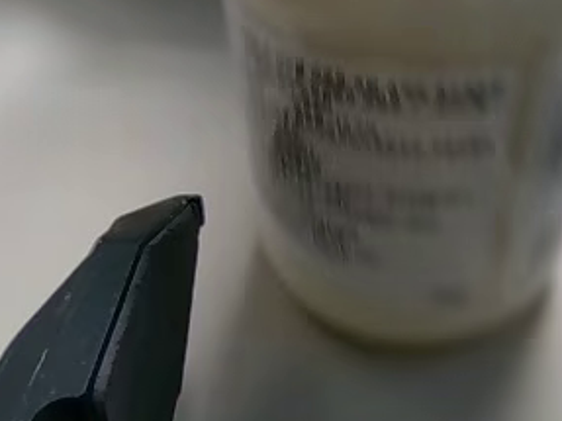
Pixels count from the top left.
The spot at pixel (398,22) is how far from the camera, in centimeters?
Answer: 8.2
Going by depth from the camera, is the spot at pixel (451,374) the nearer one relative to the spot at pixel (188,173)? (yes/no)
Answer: yes
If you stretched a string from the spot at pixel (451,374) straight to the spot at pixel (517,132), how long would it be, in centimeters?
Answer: 5.0
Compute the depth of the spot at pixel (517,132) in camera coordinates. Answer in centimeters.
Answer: 9.5
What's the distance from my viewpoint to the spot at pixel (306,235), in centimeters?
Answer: 11.6
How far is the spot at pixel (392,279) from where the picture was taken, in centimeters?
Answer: 11.4
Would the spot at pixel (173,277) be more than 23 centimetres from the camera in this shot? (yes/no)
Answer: no
